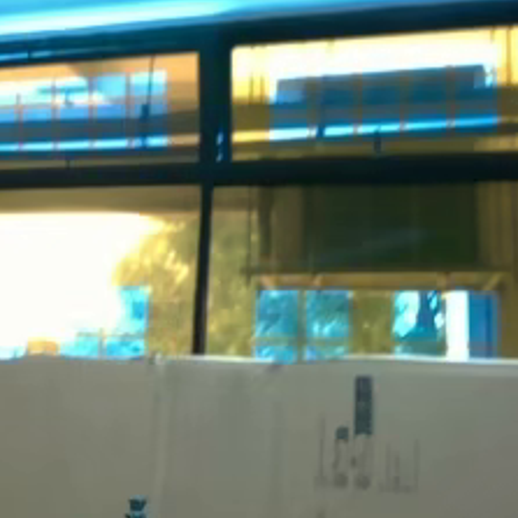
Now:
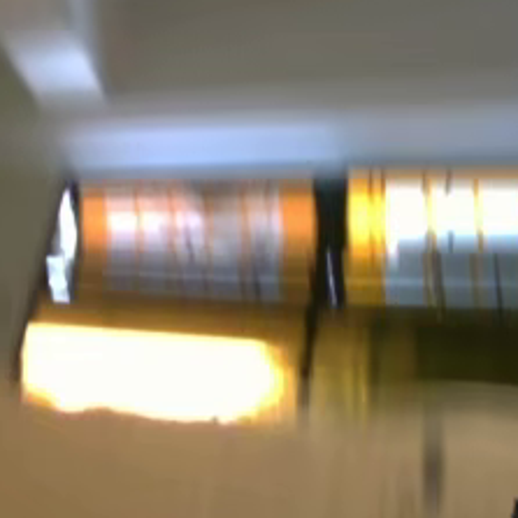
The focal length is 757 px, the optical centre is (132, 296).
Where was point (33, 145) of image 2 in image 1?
out of view
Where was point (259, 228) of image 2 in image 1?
[142, 92]
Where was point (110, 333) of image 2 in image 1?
[4, 213]
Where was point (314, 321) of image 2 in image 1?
[208, 180]
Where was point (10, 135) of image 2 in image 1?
out of view
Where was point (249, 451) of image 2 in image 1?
[193, 399]
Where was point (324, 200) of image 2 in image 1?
[205, 56]
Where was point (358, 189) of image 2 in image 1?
[238, 42]
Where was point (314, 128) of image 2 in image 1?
out of view
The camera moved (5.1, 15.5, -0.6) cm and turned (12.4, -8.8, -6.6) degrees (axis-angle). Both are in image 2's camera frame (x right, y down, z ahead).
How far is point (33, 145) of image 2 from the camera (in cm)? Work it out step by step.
Match in image 1: out of view, so can't triangulate
Depth: about 331.5 cm
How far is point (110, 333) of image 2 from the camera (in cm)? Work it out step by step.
Match in image 1: (4, 213)
Lens distortion: small
Without the rotation = (4, 213) rotated by (-12.4, 8.8, 6.6) degrees = (123, 370)
Shift in y = 370 - 333 = 37 px
Pixels from centre = 370 - 296 = 74 px
Depth = (focal length * move down - pixels from centre * move ahead) / shift = (757 * 15.5 - 74 * (-0.6)) / 37 = (11733.5 - (-44.4)) / 37 = 11777.9 / 37 = 318.3 cm
